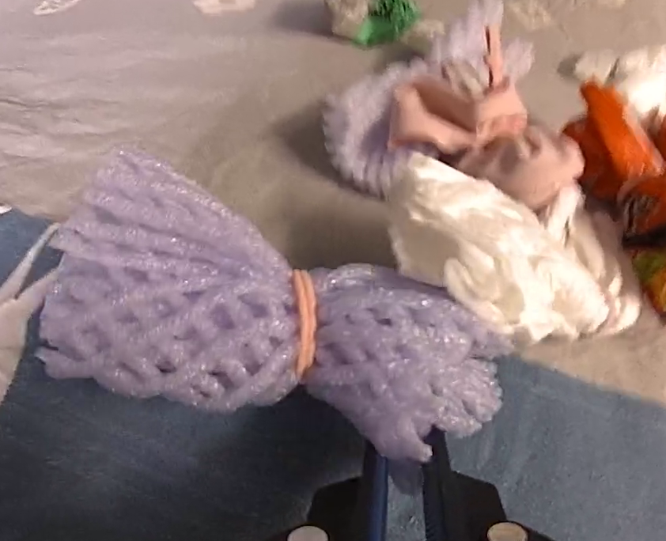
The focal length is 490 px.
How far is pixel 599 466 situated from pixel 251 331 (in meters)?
0.124

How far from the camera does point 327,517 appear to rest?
0.270 feet

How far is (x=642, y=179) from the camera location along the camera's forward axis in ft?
0.586

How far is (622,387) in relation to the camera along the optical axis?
0.155 meters

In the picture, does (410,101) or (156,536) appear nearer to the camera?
(156,536)

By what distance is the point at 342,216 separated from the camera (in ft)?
0.649

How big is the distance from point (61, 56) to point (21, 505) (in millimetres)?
278

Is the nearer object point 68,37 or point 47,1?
point 68,37

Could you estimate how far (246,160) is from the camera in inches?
8.43

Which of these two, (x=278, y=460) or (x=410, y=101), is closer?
(x=278, y=460)

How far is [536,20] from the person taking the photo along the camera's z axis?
32.7 cm

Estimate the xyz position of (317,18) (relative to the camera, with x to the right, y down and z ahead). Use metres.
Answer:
(-0.015, -0.171, 0.299)

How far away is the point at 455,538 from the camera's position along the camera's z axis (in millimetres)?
73

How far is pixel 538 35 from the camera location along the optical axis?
0.312m

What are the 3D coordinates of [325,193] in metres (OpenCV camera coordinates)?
(-0.004, -0.033, 0.205)

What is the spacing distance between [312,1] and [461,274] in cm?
28.0

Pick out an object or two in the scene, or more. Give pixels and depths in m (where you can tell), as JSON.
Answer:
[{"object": "purple foam net", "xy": [211, 317]}, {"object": "bed", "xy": [83, 49], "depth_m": 0.273}, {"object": "rubber band", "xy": [305, 323]}, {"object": "green-and-white packet", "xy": [372, 0], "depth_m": 0.272}]

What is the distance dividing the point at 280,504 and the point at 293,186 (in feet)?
0.421
